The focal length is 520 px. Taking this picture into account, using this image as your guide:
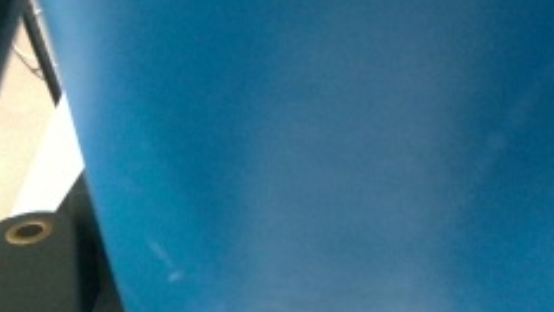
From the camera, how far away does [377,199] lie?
5.3 cm

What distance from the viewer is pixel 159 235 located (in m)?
0.060

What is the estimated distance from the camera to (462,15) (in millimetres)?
39

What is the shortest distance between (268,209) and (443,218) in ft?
0.059

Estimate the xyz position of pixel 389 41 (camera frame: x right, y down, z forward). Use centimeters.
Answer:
(0.9, -0.9, 4.1)

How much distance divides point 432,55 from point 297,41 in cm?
1.1

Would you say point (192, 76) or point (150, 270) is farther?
point (150, 270)

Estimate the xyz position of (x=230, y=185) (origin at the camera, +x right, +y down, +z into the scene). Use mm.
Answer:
(-5, 3, 52)

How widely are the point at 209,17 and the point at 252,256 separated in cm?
3.0

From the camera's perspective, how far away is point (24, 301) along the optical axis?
0.215 ft

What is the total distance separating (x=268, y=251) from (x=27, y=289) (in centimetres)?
3.4

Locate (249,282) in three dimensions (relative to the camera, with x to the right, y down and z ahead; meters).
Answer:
(-0.003, 0.015, 0.064)

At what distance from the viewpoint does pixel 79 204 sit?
0.283 ft

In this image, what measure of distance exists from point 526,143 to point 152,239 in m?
0.041

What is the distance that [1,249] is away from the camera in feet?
0.239

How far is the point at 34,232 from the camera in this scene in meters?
0.079

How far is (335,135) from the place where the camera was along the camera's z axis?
47mm

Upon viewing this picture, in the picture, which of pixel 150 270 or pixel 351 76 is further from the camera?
pixel 150 270

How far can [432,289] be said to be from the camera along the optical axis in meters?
0.064
